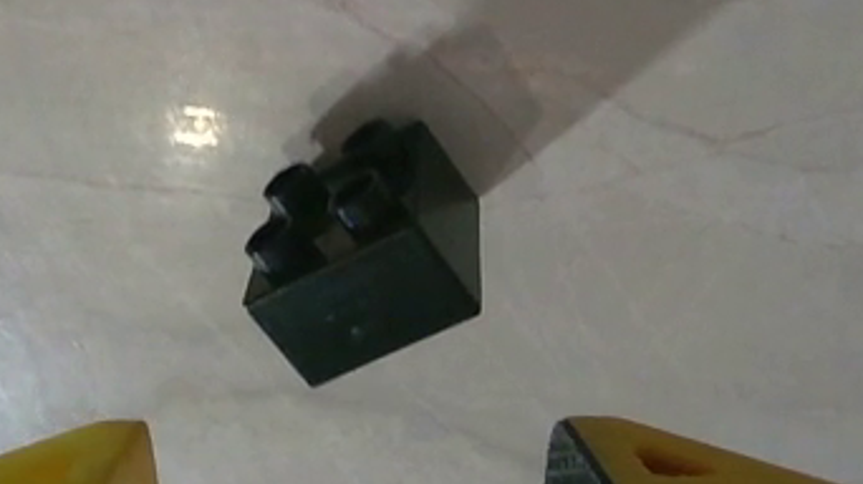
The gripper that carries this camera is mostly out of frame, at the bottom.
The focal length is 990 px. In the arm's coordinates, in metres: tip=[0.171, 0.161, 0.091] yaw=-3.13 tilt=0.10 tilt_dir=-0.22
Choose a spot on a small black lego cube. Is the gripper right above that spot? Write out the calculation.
Small black lego cube: pixel (367, 248)
Going straight down, the gripper lands at: (396, 120)
Error right in the image ≈ -0.003 m
Error up in the image ≈ -0.010 m
Image right, in the arm's axes = (cos(yaw), sin(yaw)) = (cos(-3.13), sin(-3.13)) = (-1.000, -0.012)
Image up, in the arm's axes = (-sin(yaw), cos(yaw)) = (0.012, -1.000)
Move = error right · image right + error up · image up = -0.003 · (-1.000, -0.012) + (-0.010) · (0.012, -1.000) = (0.003, 0.010) m
Target = tip + move = (0.171, 0.161) + (0.003, 0.010) = (0.174, 0.171) m
Length of the move = √(0.003² + 0.010²) = 0.010 m
Lined up (within 0.02 m)? 0.010 < 0.02, so yes
